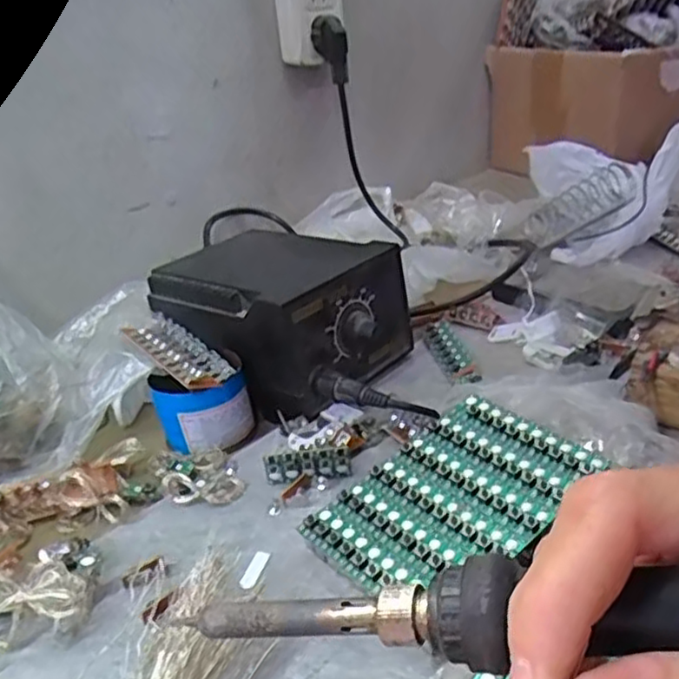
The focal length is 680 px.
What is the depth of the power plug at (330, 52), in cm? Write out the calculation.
Opposite edges: (327, 14), (338, 86)
Real size ≈ 6.3 cm
Size in the image = √((338 − 327)² + (86 − 14)²) = 73 px
Distance = focal length × real size / size in the image = 680 × 6.3 / 73 = 58.7 cm
